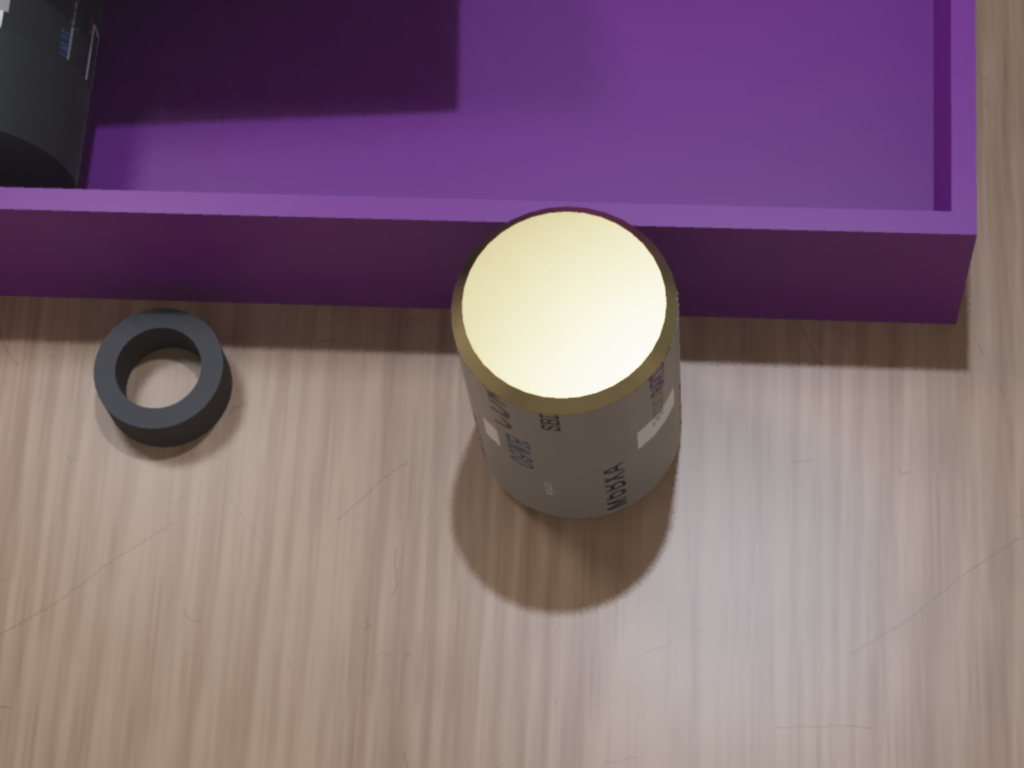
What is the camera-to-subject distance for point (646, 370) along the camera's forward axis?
77.4cm

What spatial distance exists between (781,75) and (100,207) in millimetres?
267

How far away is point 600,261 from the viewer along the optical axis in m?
0.788

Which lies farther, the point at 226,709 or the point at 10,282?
the point at 10,282

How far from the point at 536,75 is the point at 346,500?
0.609ft

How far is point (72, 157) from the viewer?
886 millimetres

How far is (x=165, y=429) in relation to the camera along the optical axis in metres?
0.878

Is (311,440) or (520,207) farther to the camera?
(311,440)

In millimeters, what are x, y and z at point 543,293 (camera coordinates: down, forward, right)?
(-29, 785, 10)

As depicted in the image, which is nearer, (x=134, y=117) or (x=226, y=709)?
(x=226, y=709)

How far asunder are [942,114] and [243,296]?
267 mm

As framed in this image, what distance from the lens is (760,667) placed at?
2.772 ft

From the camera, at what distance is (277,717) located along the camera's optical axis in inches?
33.51

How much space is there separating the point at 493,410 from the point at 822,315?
15.7cm

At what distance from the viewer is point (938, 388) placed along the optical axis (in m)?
0.880

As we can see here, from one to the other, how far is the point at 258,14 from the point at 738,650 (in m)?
0.319

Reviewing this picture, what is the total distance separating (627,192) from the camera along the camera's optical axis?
3.007 ft

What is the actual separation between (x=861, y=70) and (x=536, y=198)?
13.5cm

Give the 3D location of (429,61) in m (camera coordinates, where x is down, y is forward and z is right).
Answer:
(-0.126, 0.945, -0.032)

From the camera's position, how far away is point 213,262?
88.2 cm

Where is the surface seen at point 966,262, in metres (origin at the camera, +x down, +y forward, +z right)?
(-0.042, 0.840, 0.158)
